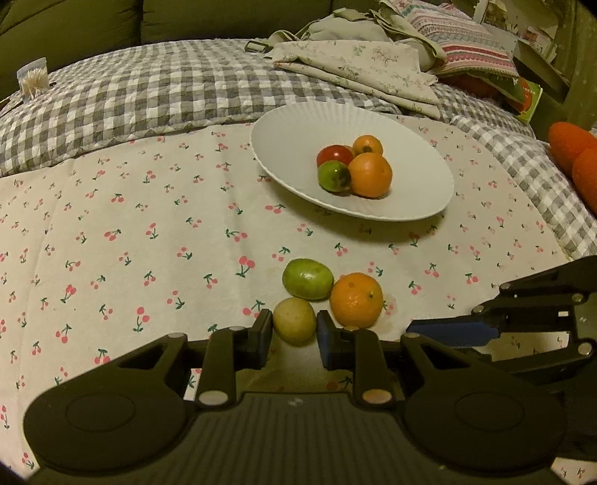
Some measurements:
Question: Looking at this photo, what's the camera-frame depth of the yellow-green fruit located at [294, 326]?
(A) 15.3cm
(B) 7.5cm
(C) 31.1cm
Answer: A

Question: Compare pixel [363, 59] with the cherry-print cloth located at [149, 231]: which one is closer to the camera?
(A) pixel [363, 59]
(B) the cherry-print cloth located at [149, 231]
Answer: B

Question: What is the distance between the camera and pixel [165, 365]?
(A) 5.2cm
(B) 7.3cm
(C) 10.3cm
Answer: B

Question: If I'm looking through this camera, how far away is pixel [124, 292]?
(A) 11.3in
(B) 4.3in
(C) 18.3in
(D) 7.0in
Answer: D

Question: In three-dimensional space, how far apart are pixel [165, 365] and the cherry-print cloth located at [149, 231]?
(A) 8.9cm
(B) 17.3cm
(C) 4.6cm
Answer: B

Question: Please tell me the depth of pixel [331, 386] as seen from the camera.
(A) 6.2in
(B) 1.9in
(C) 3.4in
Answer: A

